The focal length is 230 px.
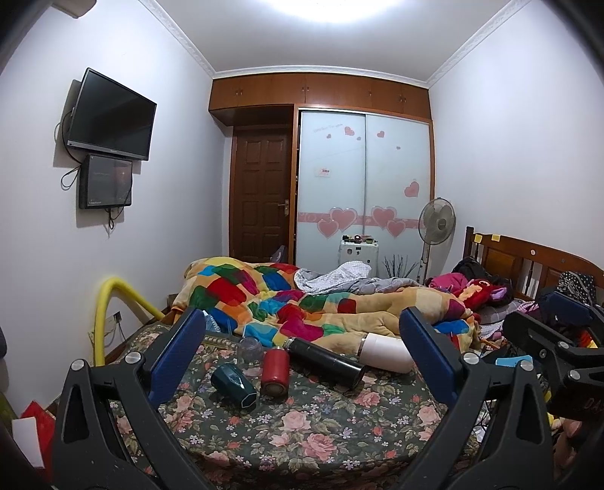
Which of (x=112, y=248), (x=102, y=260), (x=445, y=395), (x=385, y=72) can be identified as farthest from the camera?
(x=385, y=72)

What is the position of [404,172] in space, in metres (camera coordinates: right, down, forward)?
(1.096, -0.761, 2.249)

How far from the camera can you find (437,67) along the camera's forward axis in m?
1.58

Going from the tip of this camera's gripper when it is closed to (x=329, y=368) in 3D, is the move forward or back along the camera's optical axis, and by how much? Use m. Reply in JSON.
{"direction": "forward", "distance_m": 0.324}

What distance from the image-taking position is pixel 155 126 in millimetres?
1360

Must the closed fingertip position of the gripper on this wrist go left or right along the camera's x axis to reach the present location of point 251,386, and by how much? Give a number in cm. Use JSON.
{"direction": "left", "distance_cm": 10.0}

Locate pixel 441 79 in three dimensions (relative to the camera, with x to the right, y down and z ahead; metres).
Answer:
(1.485, -1.744, 1.664)

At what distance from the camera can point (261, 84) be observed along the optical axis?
7.022ft

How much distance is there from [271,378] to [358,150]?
2315mm

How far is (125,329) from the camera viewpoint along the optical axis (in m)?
1.15

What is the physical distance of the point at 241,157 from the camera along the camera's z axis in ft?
9.61

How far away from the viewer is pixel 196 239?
2320 millimetres

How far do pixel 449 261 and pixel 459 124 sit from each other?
131.9cm

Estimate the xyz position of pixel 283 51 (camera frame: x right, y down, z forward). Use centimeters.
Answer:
(-18.4, -192.6, 173.0)

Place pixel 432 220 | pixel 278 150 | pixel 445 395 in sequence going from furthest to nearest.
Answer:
pixel 278 150
pixel 432 220
pixel 445 395

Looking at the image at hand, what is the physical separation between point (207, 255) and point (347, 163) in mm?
1912

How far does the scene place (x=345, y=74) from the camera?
81.48 inches

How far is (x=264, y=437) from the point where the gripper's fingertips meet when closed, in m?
0.37

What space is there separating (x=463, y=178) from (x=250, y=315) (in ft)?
6.61

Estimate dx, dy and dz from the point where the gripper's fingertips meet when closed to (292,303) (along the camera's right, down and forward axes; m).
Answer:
(-0.041, 0.232, 0.881)

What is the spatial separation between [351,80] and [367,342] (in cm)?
262.3

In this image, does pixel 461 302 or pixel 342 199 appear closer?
pixel 461 302

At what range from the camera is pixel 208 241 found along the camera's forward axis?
8.742 feet

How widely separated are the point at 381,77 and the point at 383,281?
7.638 feet

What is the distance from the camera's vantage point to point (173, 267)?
73.42 inches

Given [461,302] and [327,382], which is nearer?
[327,382]

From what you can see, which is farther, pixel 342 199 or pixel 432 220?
pixel 342 199
